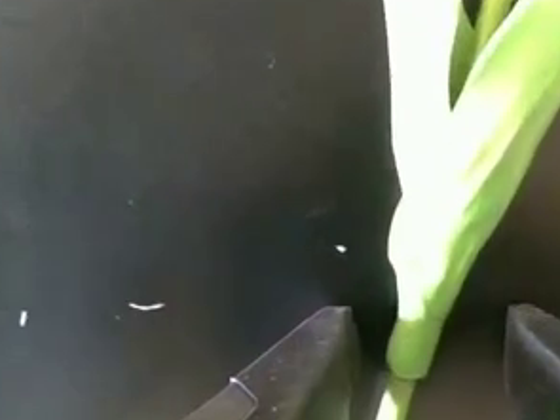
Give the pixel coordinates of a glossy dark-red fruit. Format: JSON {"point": null}
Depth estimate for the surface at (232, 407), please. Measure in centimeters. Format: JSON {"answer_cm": 6.8}
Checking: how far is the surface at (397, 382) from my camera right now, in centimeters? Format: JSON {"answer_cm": 10.8}
